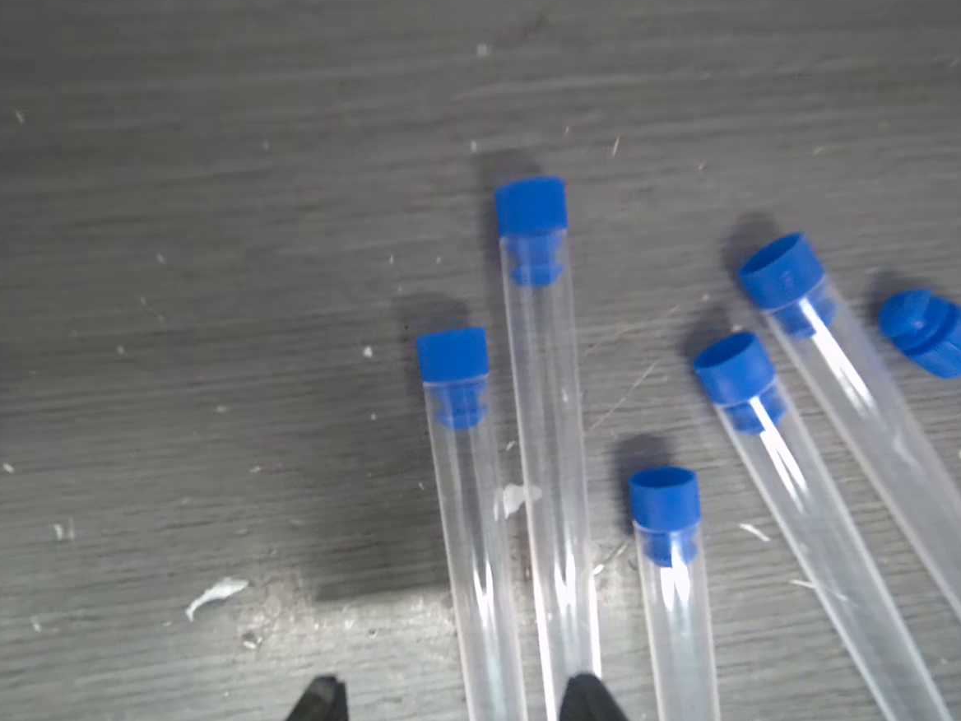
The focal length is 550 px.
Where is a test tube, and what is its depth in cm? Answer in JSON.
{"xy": [768, 430], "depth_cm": 13.4}
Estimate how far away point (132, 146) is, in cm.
11.7
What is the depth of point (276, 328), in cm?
12.5
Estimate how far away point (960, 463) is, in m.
0.147
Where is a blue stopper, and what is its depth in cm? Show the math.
Position in the image: (943, 338)
Edges: (917, 363), (953, 303)
Apparent size = √((953 − 917)² + (363 − 303)²) = 70 px
Actual size ≈ 1.6 cm
Distance from the camera = focal length × actual size ÷ apparent size = 550 × 1.6 ÷ 70 = 12.6 cm
